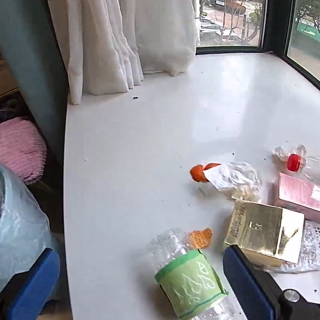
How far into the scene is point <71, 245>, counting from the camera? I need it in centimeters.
It's about 30.7 centimeters away.

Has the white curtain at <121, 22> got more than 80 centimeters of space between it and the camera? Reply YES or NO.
NO

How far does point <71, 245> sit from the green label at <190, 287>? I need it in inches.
About 7.7 inches apart.

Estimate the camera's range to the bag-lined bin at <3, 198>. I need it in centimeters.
Approximately 24.7 centimeters.

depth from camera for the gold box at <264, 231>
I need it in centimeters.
Its depth is about 26.9 centimeters.

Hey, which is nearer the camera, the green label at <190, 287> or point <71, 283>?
The green label at <190, 287> is closer to the camera.

